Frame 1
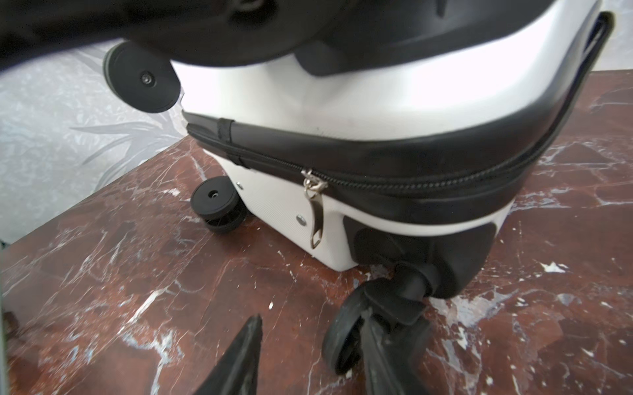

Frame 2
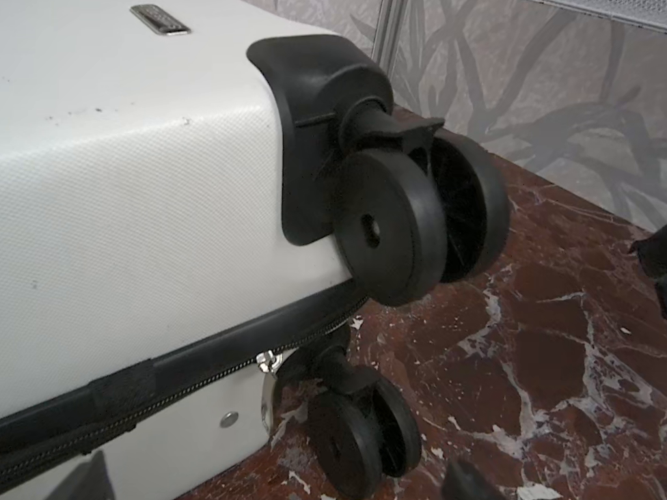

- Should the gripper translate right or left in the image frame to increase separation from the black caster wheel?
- left
